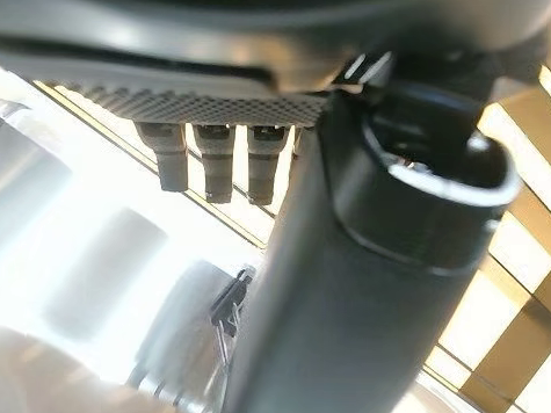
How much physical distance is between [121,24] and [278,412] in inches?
3.02

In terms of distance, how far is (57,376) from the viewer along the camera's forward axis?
69 millimetres

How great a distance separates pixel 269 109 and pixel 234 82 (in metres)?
0.015

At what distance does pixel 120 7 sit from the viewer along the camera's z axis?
0.045m

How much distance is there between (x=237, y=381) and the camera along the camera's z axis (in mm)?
80

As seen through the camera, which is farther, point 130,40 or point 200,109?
point 200,109

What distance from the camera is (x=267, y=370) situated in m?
0.071

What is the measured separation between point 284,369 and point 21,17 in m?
0.071

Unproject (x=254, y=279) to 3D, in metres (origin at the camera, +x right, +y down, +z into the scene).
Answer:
(-0.004, 0.016, 0.074)

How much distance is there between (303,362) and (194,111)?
0.180 ft

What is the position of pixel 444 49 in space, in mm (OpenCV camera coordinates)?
(22, -21, 49)

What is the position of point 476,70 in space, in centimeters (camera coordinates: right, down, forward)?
(2.7, -1.8, 5.0)

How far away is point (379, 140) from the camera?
0.053m

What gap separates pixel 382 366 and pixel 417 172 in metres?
0.037

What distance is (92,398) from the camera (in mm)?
72

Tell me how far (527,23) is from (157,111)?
2.50 inches

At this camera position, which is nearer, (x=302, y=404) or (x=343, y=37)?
(x=343, y=37)

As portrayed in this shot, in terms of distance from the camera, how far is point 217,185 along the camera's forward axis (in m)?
0.164

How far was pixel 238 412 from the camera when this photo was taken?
80mm

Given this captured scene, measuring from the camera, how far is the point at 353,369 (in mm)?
65

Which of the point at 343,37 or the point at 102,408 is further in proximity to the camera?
the point at 102,408
